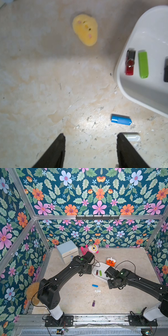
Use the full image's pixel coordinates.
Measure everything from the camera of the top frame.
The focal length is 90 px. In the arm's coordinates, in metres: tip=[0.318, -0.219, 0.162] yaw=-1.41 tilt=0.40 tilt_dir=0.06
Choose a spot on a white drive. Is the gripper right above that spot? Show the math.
White drive: pixel (134, 136)
Going straight down, the gripper lands at: (92, 100)
Error right in the image ≈ 0.112 m
Error up in the image ≈ -0.092 m
Image right, in the arm's axes = (cos(yaw), sin(yaw)) = (cos(-1.41), sin(-1.41)) = (0.160, -0.987)
Image up, in the arm's axes = (-sin(yaw), cos(yaw)) = (0.987, 0.160)
Move = error right × image right + error up × image up = 0.112 × (0.160, -0.987) + (-0.092) × (0.987, 0.160) = (-0.073, -0.125) m
Target = tip + move = (0.318, -0.219) + (-0.073, -0.125) = (0.245, -0.344) m
Length of the move = √((-0.073)² + (-0.125)²) = 0.145 m
Lined up (within 0.02 m)? 0.145 ≥ 0.02, so no
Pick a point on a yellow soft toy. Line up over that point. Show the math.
Yellow soft toy: pixel (85, 30)
Going straight down, the gripper lands at: (92, 100)
Error right in the image ≈ -0.014 m
Error up in the image ≈ 0.148 m
Image right, in the arm's axes = (cos(yaw), sin(yaw)) = (cos(-1.41), sin(-1.41)) = (0.160, -0.987)
Image up, in the arm's axes = (-sin(yaw), cos(yaw)) = (0.987, 0.160)
Move = error right × image right + error up × image up = -0.014 × (0.160, -0.987) + 0.148 × (0.987, 0.160) = (0.144, 0.037) m
Target = tip + move = (0.318, -0.219) + (0.144, 0.037) = (0.462, -0.182) m
Length of the move = √(0.144² + 0.037²) = 0.149 m
Lined up before moving (within 0.02 m)? 0.149 ≥ 0.02, so no
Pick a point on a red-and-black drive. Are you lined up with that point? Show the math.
Red-and-black drive: pixel (129, 63)
Going straight down, the gripper lands at: (92, 100)
Error right in the image ≈ 0.089 m
Error up in the image ≈ 0.086 m
Image right, in the arm's axes = (cos(yaw), sin(yaw)) = (cos(-1.41), sin(-1.41)) = (0.160, -0.987)
Image up, in the arm's axes = (-sin(yaw), cos(yaw)) = (0.987, 0.160)
Move = error right × image right + error up × image up = 0.089 × (0.160, -0.987) + 0.086 × (0.987, 0.160) = (0.099, -0.074) m
Target = tip + move = (0.318, -0.219) + (0.099, -0.074) = (0.417, -0.293) m
Length of the move = √(0.099² + (-0.074)²) = 0.124 m
Lined up (within 0.02 m)? 0.124 ≥ 0.02, so no
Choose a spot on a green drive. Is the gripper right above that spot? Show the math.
Green drive: pixel (143, 64)
Going straight down, the gripper lands at: (92, 100)
Error right in the image ≈ 0.122 m
Error up in the image ≈ 0.084 m
Image right, in the arm's axes = (cos(yaw), sin(yaw)) = (cos(-1.41), sin(-1.41)) = (0.160, -0.987)
Image up, in the arm's axes = (-sin(yaw), cos(yaw)) = (0.987, 0.160)
Move = error right × image right + error up × image up = 0.122 × (0.160, -0.987) + 0.084 × (0.987, 0.160) = (0.102, -0.107) m
Target = tip + move = (0.318, -0.219) + (0.102, -0.107) = (0.420, -0.326) m
Length of the move = √(0.102² + (-0.107)²) = 0.148 m
Lined up (within 0.02 m)? 0.148 ≥ 0.02, so no
